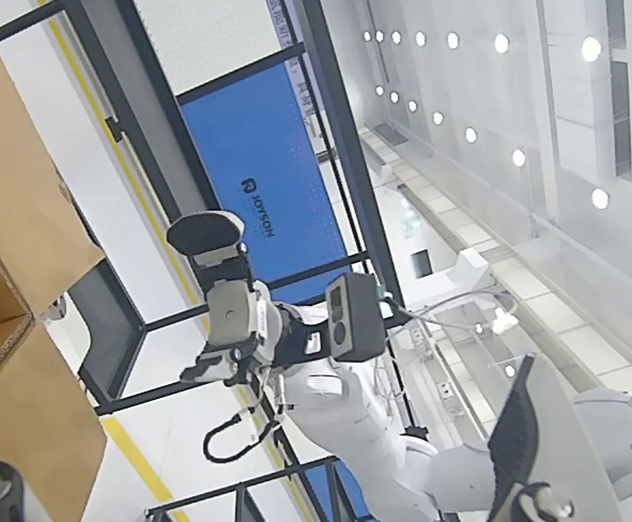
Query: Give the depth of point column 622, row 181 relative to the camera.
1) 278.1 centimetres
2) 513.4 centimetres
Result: 2
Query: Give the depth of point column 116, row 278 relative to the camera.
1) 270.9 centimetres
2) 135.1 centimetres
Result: 2
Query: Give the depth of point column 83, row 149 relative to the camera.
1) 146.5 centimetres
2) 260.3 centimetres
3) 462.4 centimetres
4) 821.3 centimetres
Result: 2
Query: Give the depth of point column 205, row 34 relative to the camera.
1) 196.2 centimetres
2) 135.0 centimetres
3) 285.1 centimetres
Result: 3
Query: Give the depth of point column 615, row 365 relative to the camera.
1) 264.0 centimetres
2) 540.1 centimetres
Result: 2
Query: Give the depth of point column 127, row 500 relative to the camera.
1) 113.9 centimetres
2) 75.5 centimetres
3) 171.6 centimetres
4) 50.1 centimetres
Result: 3
